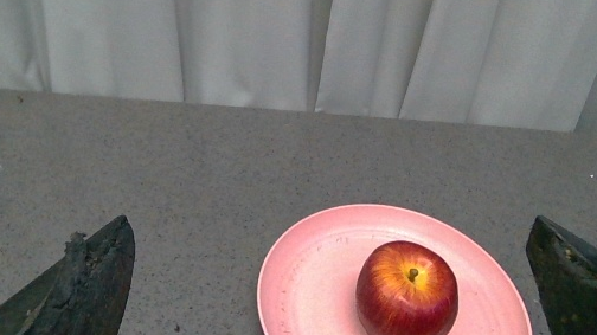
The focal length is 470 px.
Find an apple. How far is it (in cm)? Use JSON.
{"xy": [408, 295], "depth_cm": 34.3}
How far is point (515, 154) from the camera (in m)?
0.65
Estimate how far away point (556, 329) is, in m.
0.09
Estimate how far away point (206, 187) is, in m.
0.55
